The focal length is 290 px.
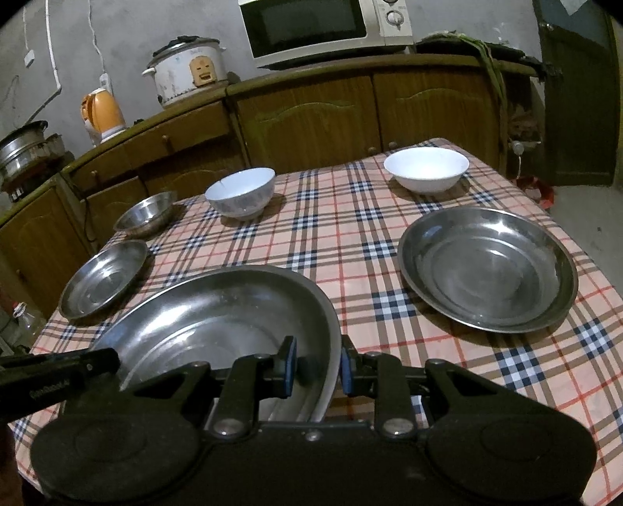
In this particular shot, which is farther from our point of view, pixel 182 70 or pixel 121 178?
pixel 121 178

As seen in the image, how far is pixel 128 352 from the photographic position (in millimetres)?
195

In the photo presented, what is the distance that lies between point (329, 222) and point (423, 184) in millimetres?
162

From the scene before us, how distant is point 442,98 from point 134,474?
0.862 metres

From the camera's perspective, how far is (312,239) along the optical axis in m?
0.414

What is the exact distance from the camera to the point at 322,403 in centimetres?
10.3

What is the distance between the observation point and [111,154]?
2.436 feet

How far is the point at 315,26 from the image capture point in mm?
584

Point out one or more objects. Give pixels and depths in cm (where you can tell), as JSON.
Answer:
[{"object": "white rice cooker", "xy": [187, 70], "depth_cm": 71.9}, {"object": "steel pot", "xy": [21, 146]}, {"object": "white microwave", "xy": [322, 30], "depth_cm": 59.2}, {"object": "orange kettle", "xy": [101, 115], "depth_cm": 75.5}, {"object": "dark door", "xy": [576, 90]}]

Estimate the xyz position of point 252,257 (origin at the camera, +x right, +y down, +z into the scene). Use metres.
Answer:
(-0.087, -0.022, 0.409)

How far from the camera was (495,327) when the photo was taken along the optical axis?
20.9 centimetres

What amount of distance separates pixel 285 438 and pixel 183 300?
19.9 centimetres

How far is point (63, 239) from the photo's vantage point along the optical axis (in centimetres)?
86.0

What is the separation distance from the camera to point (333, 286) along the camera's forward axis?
324mm

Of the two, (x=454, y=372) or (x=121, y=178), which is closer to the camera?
(x=454, y=372)

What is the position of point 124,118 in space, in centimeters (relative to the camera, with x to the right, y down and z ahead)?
(-95.9, -78.9, 109.5)

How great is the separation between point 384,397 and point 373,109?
2.521 ft

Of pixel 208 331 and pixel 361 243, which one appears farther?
pixel 361 243
